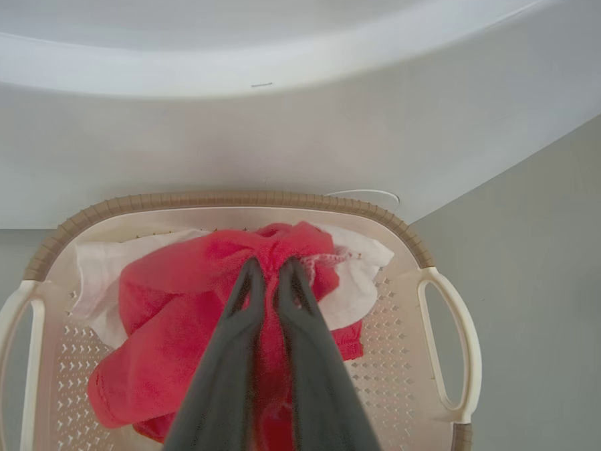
camera-to-basket at column 244, row 199 distance:
24.1 cm.
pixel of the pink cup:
Not visible.
the spot at pixel column 528, row 435 observed depth:
41.4 cm.
